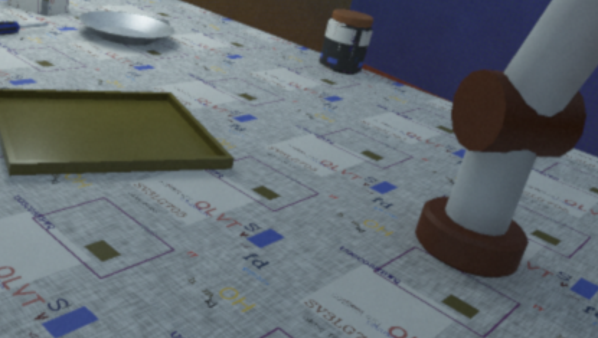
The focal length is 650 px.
Depth estimate for pixel (x=520, y=84), please.
1: 0.37 meters
2: 0.57 meters
Answer: 2: 0.57 meters
Any idea how far pixel (x=192, y=151) is from the plate at (x=126, y=28)?
1: 2.35 meters
2: 0.52 meters
3: 1.11 meters
4: 5.01 meters
Answer: 2: 0.52 meters
How much distance separates the camera from the plate at (x=126, y=28)?
1: 0.75 meters
2: 1.14 meters
Answer: 2: 1.14 meters
Report the depth value at pixel (x=505, y=108).
1: 0.57 meters
2: 0.31 meters
3: 1.04 meters
Answer: 1: 0.57 meters
How far is it from pixel (x=81, y=102) over to pixel (x=87, y=75)?
1: 0.05 meters
2: 0.12 meters
3: 0.08 meters
4: 0.19 meters
Answer: 2: 0.12 meters
Given 0.41 meters, is pixel (x=81, y=102) nearer the camera than that?
1: Yes
2: No
Answer: 2: No
Say how far pixel (x=505, y=108) is from pixel (x=523, y=210).
1: 1.27 meters
2: 0.45 meters
3: 0.26 meters
4: 0.75 meters
Answer: 3: 0.26 meters
